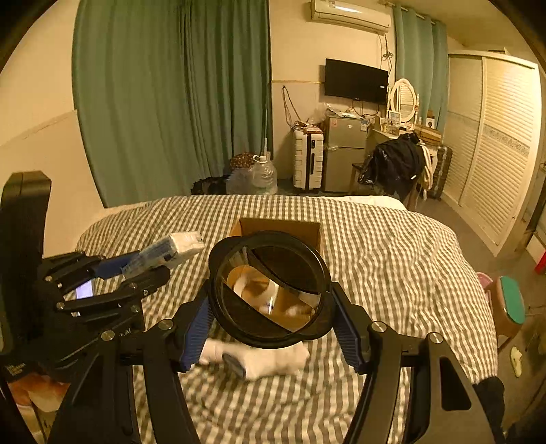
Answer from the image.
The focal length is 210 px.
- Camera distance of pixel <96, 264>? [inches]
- 5.3 in
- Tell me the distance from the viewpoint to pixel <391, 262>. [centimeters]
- 46.1 cm
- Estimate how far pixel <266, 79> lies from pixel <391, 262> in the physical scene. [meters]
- 2.215 m
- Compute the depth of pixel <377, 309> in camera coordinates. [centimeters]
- 39.0 cm
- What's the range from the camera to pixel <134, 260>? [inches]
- 6.3 in
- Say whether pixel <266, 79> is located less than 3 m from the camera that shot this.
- yes
